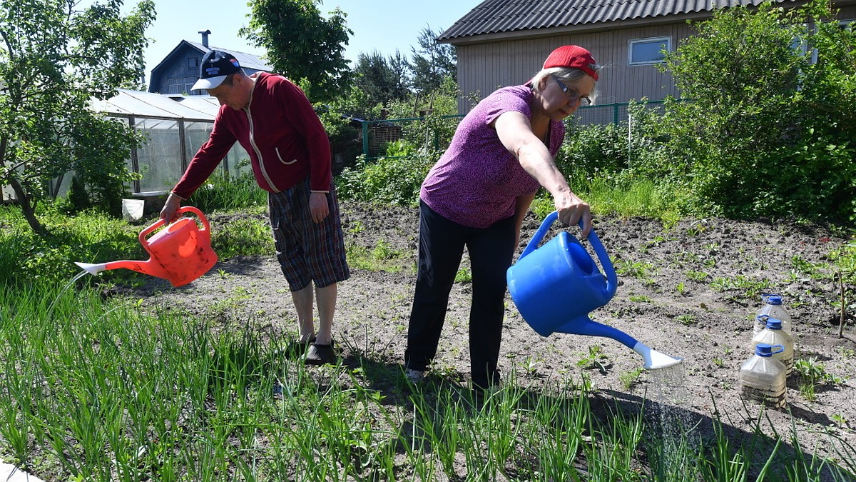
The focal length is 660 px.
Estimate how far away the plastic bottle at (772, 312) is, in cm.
262.1
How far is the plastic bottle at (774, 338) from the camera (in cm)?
253.1
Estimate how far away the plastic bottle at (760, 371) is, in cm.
240.4
